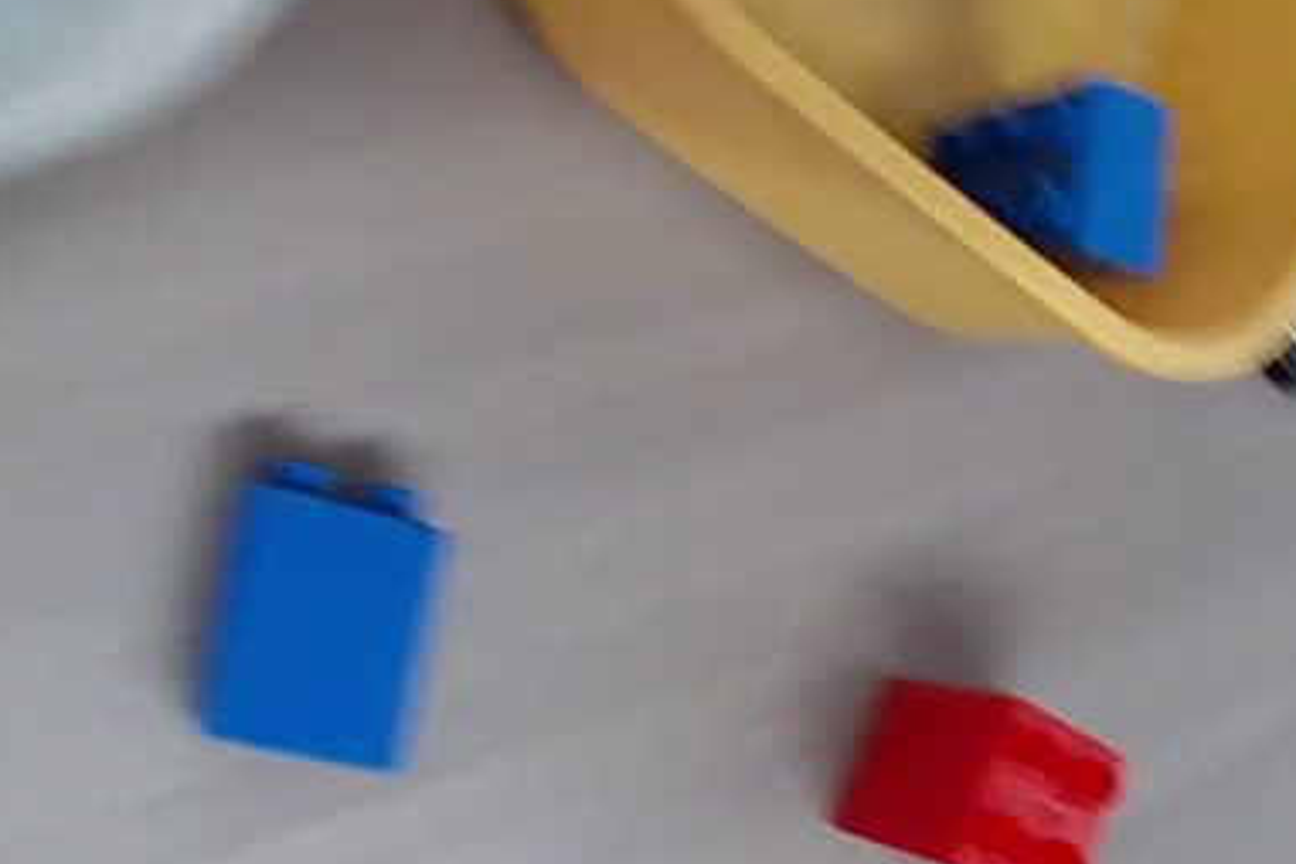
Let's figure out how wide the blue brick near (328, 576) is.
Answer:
roughly 0.032 m
